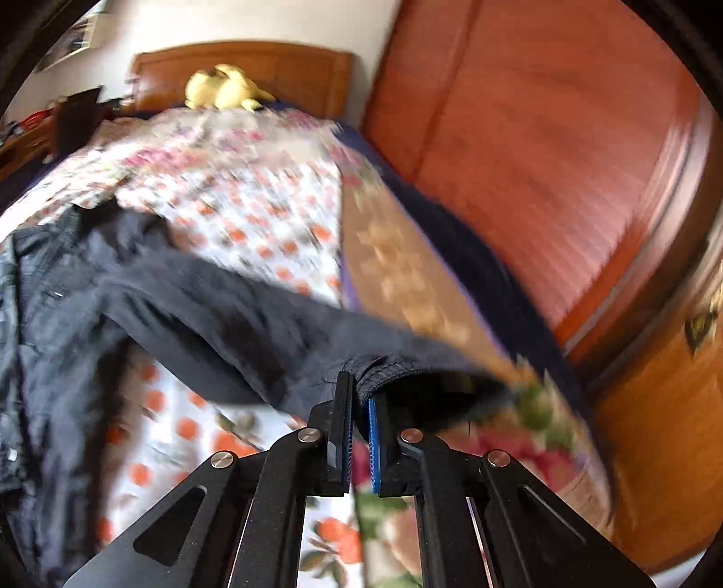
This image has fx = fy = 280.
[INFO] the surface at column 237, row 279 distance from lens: 12 in
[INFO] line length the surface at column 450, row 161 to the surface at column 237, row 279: 23 in
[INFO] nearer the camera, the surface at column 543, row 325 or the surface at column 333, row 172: the surface at column 543, row 325
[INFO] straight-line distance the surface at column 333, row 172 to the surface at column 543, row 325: 20 in
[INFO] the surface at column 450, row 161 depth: 24 in
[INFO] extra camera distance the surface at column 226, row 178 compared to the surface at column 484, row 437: 14 in
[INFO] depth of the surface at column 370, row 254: 16 in
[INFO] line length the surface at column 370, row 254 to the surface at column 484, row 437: 11 in
